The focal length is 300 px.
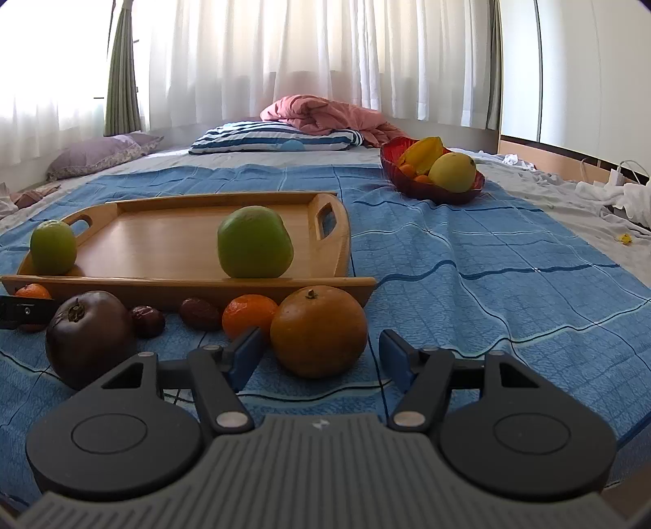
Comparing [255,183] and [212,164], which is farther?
[212,164]

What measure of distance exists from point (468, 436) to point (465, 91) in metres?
1.99

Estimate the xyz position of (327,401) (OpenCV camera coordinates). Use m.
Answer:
(0.003, 0.070, 0.138)

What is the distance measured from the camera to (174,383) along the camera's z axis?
78 millimetres

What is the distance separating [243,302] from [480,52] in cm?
206.3

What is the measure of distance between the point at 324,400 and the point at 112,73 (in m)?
1.96

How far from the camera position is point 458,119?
1.58 m

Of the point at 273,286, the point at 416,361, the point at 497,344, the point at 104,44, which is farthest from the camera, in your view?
the point at 104,44

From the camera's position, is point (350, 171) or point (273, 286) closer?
point (273, 286)

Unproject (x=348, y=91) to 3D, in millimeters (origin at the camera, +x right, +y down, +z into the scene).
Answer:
(154, -965, 1555)

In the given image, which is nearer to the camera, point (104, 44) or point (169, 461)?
point (169, 461)

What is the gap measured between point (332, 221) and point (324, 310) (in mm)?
219

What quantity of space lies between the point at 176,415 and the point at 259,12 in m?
1.93

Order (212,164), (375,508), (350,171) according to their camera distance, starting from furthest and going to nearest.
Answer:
(212,164)
(350,171)
(375,508)

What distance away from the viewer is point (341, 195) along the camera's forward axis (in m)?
0.50

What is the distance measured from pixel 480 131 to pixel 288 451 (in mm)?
2036

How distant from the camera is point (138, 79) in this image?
4.511 feet

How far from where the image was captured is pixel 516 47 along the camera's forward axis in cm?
105.9

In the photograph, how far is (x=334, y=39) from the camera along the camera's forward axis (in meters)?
1.41

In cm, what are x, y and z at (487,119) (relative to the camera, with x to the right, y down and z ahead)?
(103.8, -87.8, 156.2)

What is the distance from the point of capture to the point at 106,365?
0.415 feet

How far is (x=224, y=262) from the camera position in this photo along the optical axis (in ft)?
0.70

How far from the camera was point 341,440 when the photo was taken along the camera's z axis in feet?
0.16
